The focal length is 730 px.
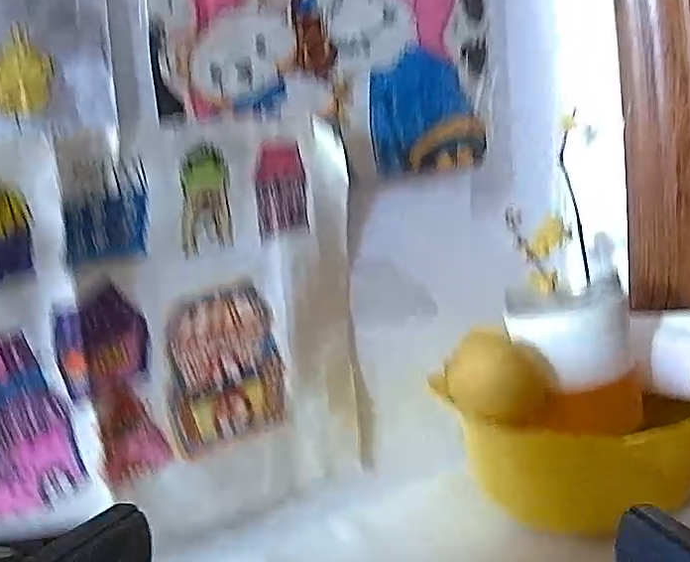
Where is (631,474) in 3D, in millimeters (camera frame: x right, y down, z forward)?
(170, 113, 410)

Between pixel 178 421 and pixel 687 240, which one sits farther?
pixel 687 240

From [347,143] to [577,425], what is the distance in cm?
23.8

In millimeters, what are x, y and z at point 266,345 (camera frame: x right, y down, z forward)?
(-52, 42, 486)

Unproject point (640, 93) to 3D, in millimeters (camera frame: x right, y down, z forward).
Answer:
(221, -144, 520)

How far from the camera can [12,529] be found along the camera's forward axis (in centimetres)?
40.8

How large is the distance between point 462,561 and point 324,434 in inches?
5.28

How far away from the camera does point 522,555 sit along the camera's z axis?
1.454ft

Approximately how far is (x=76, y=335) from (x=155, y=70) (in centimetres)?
16.3

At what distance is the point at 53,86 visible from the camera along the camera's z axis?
1.303 feet

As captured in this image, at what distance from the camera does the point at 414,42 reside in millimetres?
518

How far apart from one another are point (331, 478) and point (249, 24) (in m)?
0.32

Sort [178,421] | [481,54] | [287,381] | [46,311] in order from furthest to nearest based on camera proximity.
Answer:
1. [481,54]
2. [287,381]
3. [178,421]
4. [46,311]

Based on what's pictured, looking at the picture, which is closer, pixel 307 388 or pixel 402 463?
pixel 307 388

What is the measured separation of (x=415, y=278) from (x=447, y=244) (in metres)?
0.04

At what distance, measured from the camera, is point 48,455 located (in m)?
0.42

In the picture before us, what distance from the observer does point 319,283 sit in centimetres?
50.2

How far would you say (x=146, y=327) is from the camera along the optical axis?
445 mm

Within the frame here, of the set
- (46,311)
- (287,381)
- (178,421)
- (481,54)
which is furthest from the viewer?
(481,54)

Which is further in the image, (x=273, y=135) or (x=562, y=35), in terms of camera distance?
(x=562, y=35)

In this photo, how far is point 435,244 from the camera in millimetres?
551

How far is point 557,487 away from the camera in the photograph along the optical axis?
0.43 metres

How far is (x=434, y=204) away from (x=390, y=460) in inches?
7.67
